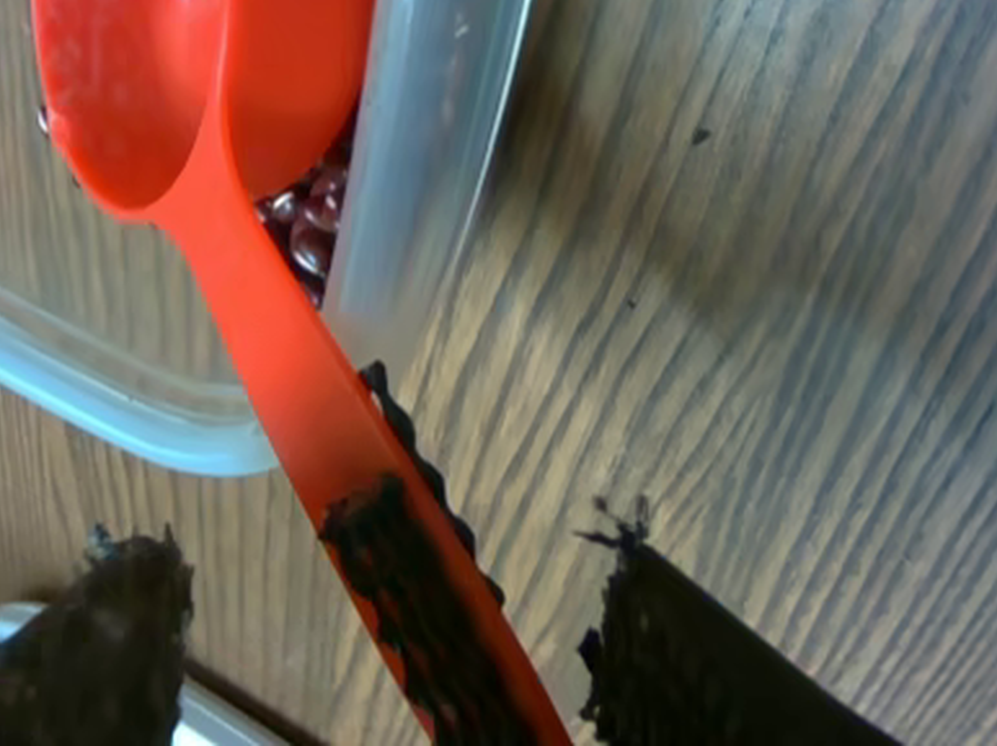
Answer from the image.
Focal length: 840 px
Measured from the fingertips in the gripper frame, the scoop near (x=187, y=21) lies 3.7 centimetres to the left, 5.2 centimetres up and 7.1 centimetres forward.
